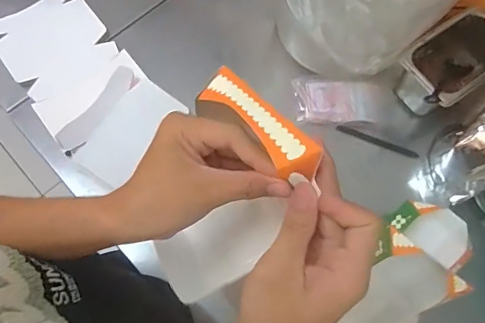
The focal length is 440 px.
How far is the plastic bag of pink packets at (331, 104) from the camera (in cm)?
72.7
